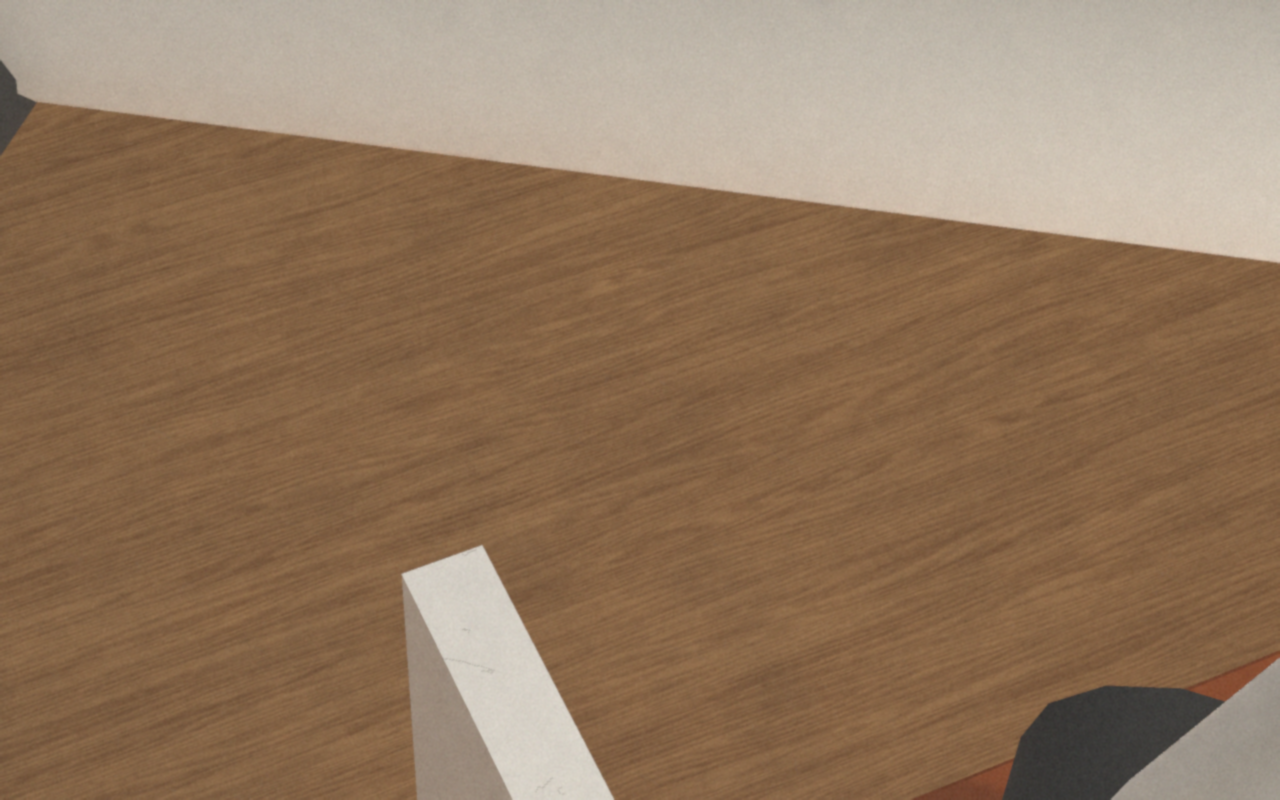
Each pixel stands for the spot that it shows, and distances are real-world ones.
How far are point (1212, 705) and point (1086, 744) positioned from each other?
3.2 cm

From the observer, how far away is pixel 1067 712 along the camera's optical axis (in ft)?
2.231

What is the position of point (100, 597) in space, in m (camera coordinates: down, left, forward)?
(0.124, 0.337, 1.708)

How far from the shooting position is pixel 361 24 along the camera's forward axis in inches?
18.79

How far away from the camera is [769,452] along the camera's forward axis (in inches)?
70.60

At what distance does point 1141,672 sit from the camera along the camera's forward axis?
66.77 inches

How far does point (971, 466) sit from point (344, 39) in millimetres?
1342

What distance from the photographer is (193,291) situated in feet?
6.115

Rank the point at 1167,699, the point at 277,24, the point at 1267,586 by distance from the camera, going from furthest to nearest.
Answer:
1. the point at 1267,586
2. the point at 1167,699
3. the point at 277,24

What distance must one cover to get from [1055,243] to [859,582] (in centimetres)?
32.8

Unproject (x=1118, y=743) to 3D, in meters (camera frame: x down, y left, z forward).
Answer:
(0.083, -0.116, 0.661)

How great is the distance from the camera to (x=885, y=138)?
17.66 inches

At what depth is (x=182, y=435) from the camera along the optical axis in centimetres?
178.8

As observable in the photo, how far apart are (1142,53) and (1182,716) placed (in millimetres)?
274

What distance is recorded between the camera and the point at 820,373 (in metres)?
1.836

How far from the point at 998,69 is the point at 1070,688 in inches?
50.83

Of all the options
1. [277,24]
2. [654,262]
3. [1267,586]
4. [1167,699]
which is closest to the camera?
[277,24]

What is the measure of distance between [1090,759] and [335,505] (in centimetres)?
113.7

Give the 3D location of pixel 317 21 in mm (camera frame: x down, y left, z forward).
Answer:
(-67, 57, 481)

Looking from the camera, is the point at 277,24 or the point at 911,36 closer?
the point at 911,36

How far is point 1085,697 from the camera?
2.225 ft

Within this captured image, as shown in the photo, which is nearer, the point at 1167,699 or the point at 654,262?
the point at 1167,699

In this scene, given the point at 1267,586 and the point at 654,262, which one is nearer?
the point at 1267,586
